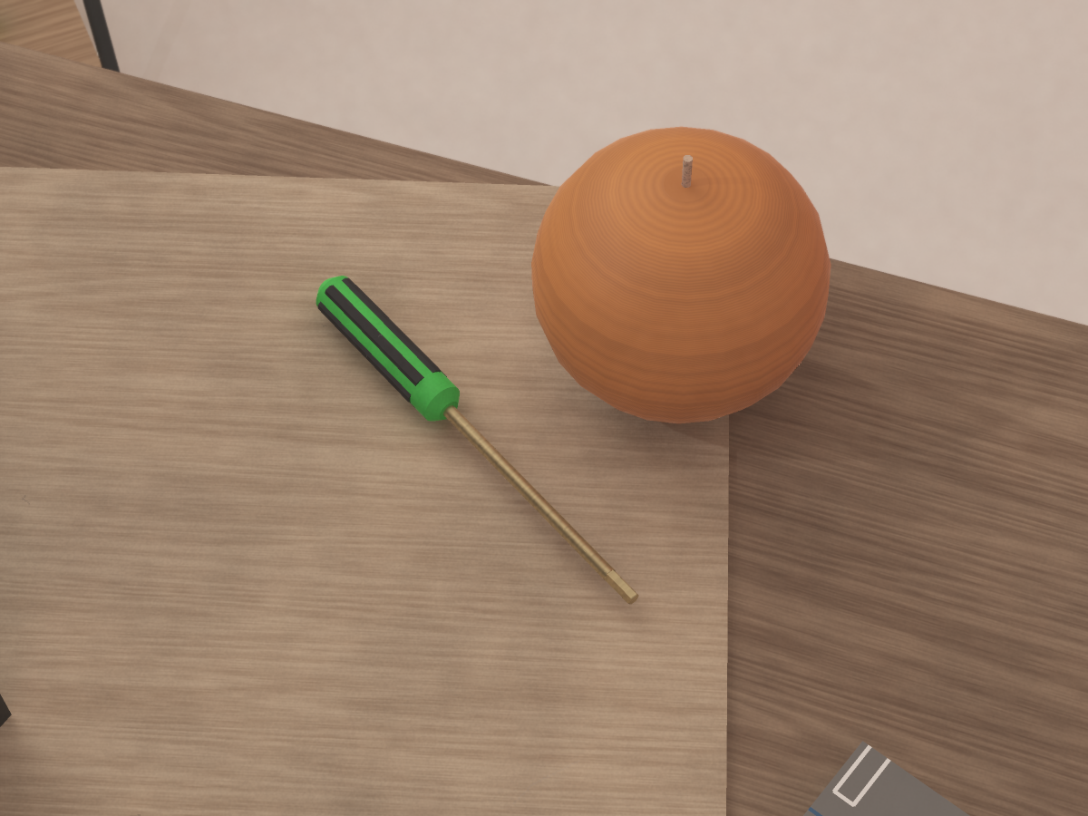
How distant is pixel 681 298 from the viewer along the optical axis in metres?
0.506

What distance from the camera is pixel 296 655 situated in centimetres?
52.3

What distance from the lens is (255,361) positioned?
22.83 inches

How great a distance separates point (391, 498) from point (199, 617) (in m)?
0.064

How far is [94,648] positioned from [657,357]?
0.172 metres

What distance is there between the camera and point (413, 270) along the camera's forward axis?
599 mm

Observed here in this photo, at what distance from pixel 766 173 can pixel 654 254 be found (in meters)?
0.043

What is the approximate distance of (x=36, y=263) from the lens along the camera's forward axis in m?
0.603

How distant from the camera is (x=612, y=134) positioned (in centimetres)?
174.9

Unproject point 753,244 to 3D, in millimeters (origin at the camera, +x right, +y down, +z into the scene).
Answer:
(55, -43, 510)

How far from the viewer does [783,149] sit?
173.5cm

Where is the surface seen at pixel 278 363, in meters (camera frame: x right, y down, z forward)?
(-0.079, -0.013, 0.579)

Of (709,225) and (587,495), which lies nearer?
(709,225)

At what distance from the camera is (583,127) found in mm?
1754

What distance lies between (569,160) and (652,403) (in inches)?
48.21

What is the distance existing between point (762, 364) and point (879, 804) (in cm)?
11.9

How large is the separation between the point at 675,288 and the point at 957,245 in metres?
1.212

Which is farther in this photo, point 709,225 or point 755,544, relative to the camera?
point 755,544

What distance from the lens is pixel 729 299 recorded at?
50.8 centimetres

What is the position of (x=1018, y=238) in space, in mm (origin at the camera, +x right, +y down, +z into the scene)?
(410, -147, 1672)
